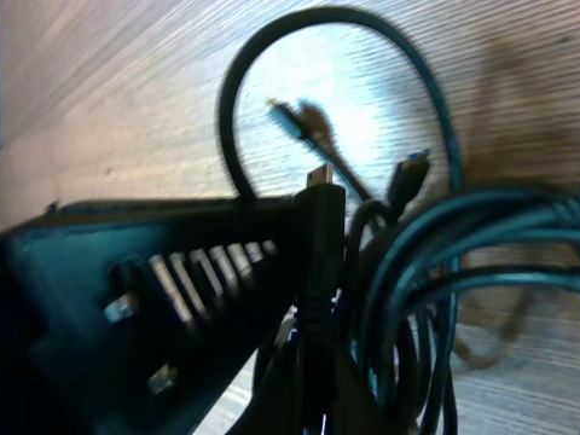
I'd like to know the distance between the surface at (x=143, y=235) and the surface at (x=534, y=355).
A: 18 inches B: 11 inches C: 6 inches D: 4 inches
C: 6 inches
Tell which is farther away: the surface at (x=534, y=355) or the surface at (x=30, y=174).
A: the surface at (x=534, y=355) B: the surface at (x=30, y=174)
B: the surface at (x=30, y=174)
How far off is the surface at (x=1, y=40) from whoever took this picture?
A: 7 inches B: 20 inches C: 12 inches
B: 20 inches
